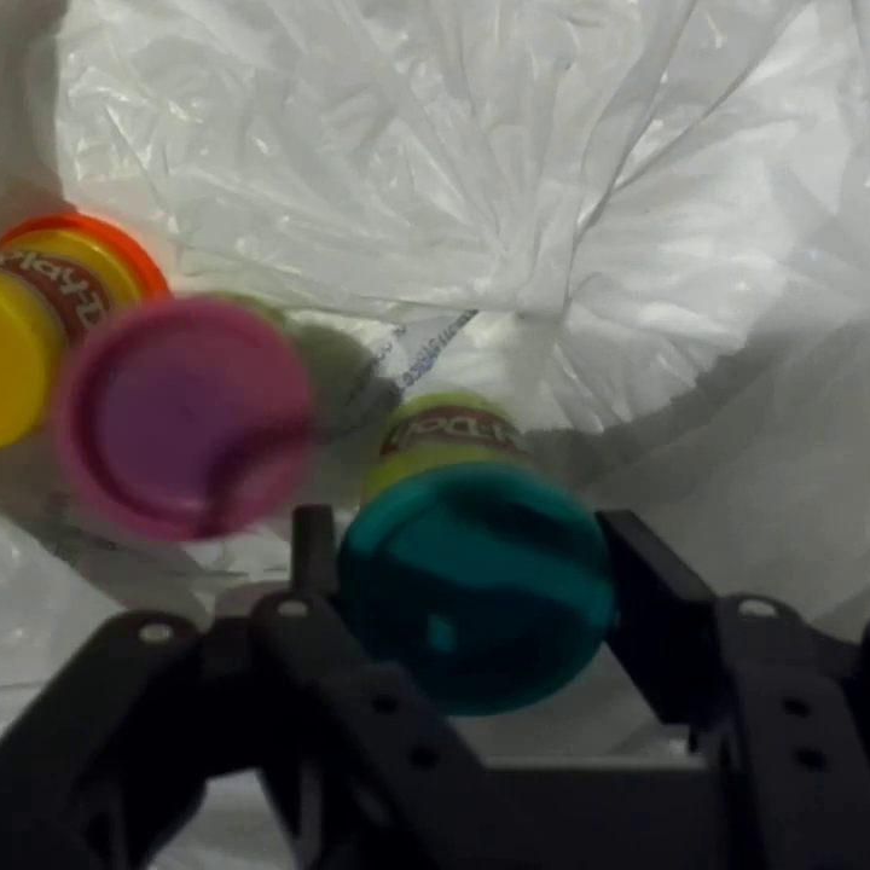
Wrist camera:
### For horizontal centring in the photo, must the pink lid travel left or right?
right

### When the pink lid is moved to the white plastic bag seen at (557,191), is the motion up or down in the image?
up

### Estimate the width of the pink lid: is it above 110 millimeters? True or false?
false

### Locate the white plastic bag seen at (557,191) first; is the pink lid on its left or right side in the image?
left

